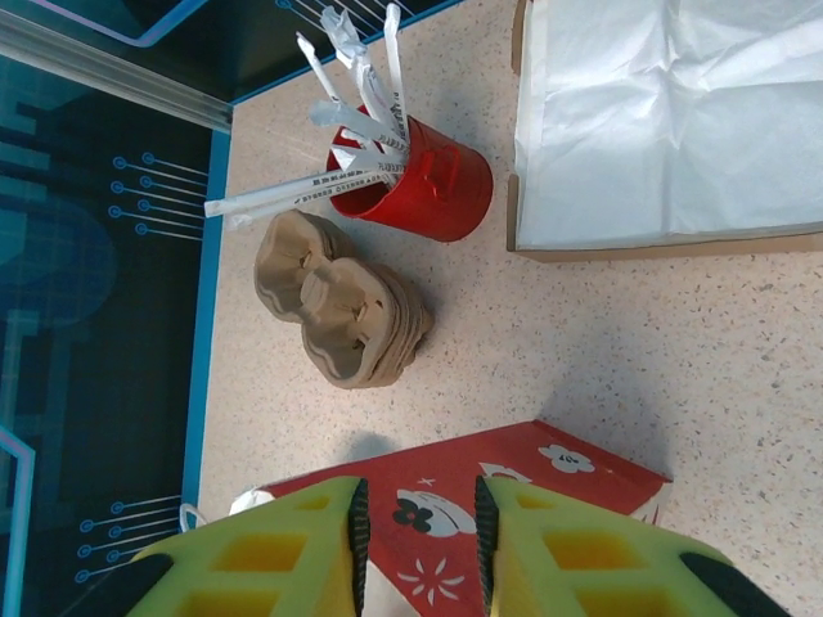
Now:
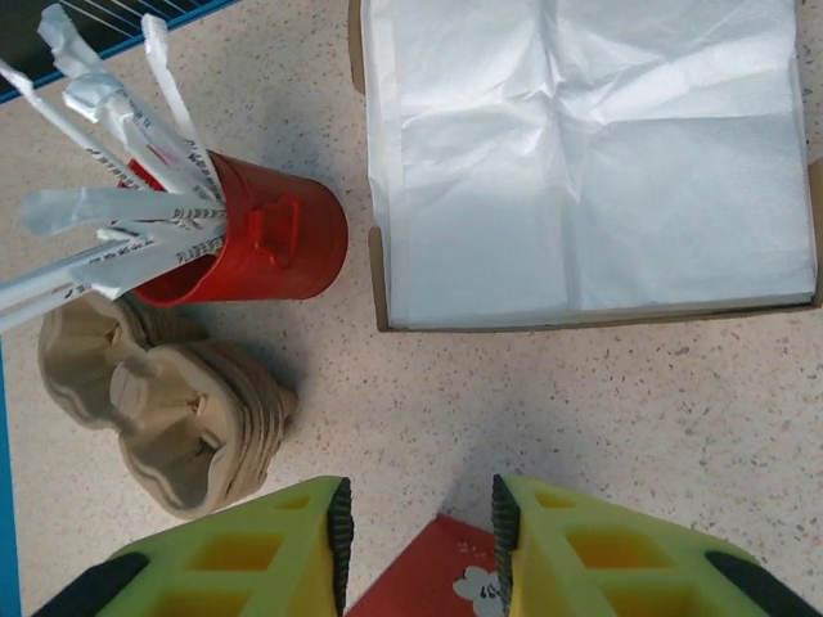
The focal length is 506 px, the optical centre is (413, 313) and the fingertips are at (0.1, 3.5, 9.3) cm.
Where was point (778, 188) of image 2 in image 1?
out of view
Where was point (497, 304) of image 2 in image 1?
[603, 232]
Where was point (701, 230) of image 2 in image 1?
[780, 170]
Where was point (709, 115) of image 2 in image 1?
[799, 79]
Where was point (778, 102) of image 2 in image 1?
out of view
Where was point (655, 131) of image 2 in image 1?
[751, 94]
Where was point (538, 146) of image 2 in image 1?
[651, 110]
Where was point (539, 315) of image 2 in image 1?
[636, 240]
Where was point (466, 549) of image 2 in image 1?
[553, 438]
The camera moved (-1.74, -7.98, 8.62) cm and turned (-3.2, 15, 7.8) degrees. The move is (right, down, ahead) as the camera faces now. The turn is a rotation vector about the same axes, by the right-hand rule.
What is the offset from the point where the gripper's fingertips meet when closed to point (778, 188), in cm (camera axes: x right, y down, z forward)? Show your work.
In image 1: out of view, so can't triangulate
Estimated depth ≈ 21.3 cm
Right of the camera ≈ 15.6 cm
Down from the camera ≈ -5.4 cm
From the fingertips = (right, down, depth) − fingertips = (15.6, -5.4, 21.3) − (0.1, 3.5, 9.3) = (15.5, -8.9, 12.0) cm
Between the fingers? no
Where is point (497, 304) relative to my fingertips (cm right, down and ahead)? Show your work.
In image 1: (603, 232)
Lens distortion: small
With the camera's turn undone = (603, 232) rotated by (3.2, -15, -7.8) degrees = (450, 193)
Parallax in y = 193 − 304 = -111 px
Pixels from centre = 193 − 313 = -120 px
Depth = (focal length × move down − pixels from centre × move ahead) ÷ parallax = (506 × (-7.98) − (-120) × 8.62) ÷ (-111) = (-4037.88 − (-1034.4)) ÷ (-111) = -3003.48 ÷ (-111) = 27.1 cm
Right of the camera = (x − centre x) × depth ÷ focal length = (497 − 413) × 27.1 ÷ 506 = 4.5 cm
Down from the camera = (y − centre y) × depth ÷ focal length = (304 − 313) × 27.1 ÷ 506 = -0.5 cm
From the fingertips = (right, down, depth) − fingertips = (4.5, -0.5, 27.1) − (0.1, 3.5, 9.3) = (4.4, -4.0, 17.8) cm
Between the fingers? no
